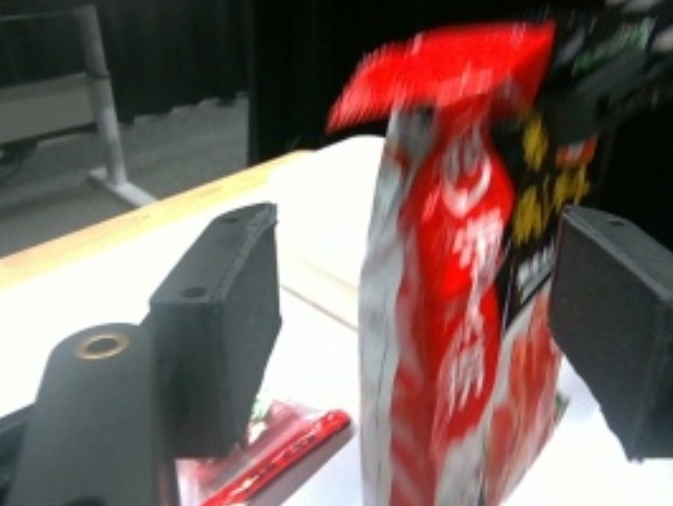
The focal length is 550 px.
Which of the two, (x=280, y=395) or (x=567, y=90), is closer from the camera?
(x=567, y=90)

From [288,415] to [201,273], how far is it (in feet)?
0.89

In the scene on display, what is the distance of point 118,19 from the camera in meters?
2.24

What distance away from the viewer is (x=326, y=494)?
0.30 metres

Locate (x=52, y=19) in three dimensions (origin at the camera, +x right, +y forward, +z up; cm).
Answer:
(-101.4, 208.8, 83.8)

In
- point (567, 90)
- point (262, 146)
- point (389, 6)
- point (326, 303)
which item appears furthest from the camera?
point (262, 146)

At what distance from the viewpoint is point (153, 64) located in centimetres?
241.3

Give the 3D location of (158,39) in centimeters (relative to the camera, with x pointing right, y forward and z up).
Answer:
(-73.2, 238.6, 88.7)

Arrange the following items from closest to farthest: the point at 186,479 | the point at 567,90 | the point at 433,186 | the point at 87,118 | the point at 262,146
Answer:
the point at 433,186 → the point at 567,90 → the point at 186,479 → the point at 262,146 → the point at 87,118

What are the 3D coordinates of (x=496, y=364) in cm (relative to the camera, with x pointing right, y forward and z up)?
(5.2, 17.3, -3.6)

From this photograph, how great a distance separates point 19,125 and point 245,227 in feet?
6.13

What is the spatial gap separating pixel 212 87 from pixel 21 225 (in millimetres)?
1189

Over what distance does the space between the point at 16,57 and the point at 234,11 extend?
0.94 metres

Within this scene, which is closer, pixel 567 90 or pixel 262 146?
pixel 567 90

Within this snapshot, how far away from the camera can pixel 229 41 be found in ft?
8.58

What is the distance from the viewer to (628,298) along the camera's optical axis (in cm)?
8.2

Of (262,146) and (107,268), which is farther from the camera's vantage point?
(262,146)

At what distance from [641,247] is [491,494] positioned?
0.14m

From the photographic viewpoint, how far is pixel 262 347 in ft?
0.33

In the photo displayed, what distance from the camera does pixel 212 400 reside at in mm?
83

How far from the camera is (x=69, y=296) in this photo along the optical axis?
1.441 feet

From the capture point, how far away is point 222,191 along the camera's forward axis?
61.3cm

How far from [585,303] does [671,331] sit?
0.02 m
